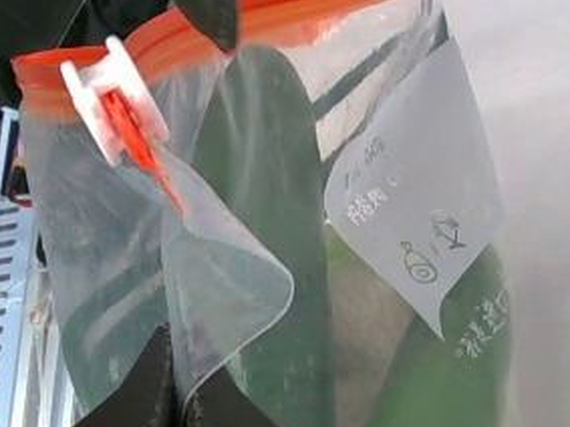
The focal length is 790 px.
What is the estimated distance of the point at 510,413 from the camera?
0.318m

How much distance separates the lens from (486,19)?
0.403 meters

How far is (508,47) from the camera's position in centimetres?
39.2

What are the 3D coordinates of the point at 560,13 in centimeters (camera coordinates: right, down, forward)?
(12.4, -9.0, 39.0)

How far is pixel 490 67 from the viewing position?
1.284 feet

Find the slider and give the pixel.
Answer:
[111,79]

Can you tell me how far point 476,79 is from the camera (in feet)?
1.285

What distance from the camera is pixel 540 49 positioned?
1.266 feet

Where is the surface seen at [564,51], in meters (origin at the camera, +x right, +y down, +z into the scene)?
(0.124, -0.071, 0.381)

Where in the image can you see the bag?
[413, 152]

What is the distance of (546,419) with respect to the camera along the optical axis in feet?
1.032

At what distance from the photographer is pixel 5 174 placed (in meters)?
0.482
